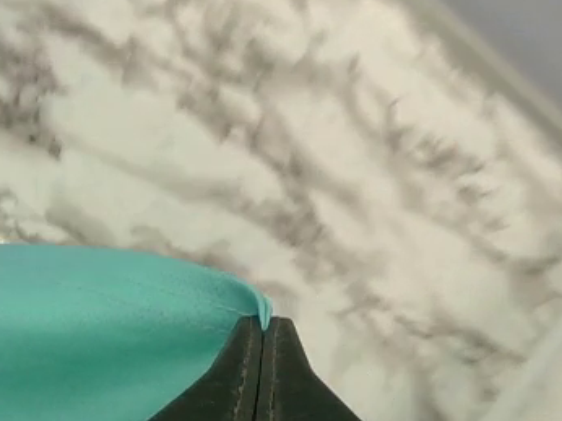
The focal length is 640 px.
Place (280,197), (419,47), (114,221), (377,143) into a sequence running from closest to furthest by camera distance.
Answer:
(114,221), (280,197), (377,143), (419,47)

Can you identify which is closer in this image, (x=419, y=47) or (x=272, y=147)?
(x=272, y=147)

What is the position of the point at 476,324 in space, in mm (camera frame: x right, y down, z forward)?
(157, 91, 503)

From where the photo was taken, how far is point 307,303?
18.79 inches

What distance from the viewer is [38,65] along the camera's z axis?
0.50 metres

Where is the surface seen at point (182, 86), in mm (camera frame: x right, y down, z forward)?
(-78, -98, 518)

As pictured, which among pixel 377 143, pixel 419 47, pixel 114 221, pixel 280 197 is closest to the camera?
pixel 114 221

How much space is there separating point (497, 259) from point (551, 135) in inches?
5.66

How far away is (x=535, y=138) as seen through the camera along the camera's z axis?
58.4 centimetres

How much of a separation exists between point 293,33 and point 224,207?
0.574 ft

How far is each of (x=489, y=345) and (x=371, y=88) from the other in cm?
23.8

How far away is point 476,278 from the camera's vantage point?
20.40 inches

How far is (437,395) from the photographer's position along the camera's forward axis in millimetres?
475

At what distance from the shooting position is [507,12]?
0.57 m

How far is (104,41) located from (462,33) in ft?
1.07

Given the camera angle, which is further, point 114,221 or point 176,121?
point 176,121

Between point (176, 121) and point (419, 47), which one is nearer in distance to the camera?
point (176, 121)

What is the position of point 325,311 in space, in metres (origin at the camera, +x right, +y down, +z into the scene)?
(0.034, 0.076, 0.478)

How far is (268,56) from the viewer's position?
547 mm

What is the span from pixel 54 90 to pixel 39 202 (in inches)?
3.61

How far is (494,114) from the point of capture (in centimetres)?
58.3

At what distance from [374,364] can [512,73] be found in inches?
12.40

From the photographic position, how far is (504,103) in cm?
59.0
